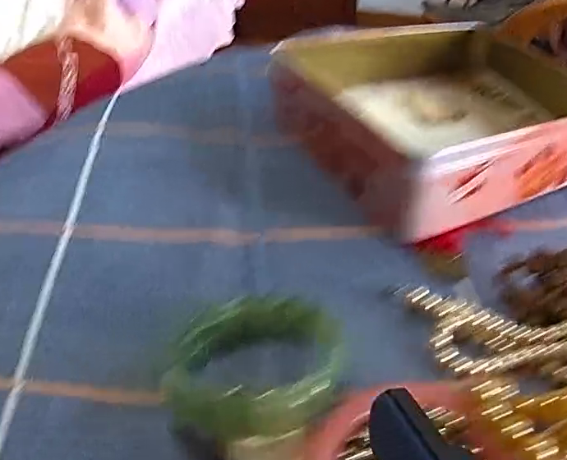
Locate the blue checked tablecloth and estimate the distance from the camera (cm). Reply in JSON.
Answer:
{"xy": [139, 195], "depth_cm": 25.2}

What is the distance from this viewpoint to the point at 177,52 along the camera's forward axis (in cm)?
113.3

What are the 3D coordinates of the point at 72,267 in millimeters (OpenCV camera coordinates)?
(-92, 16, 208)

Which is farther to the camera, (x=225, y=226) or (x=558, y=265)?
(x=225, y=226)

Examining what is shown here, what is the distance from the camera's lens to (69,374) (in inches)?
6.52

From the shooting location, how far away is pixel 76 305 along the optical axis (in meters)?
0.192

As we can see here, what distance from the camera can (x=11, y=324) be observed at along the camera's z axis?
179 millimetres

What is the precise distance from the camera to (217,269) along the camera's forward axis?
22.0cm

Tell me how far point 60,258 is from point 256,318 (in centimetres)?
9.5

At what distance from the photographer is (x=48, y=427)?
0.147m

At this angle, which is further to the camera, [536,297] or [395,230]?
[395,230]

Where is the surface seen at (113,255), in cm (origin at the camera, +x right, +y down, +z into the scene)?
(-7.6, 1.1, 21.7)

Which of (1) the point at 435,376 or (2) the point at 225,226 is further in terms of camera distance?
(2) the point at 225,226

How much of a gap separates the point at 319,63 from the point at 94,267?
0.207 metres

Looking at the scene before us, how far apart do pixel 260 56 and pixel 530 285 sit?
284 mm

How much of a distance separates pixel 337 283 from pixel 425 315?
0.041 meters

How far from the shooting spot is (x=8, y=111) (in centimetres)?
49.6

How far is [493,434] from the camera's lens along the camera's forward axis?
0.147m
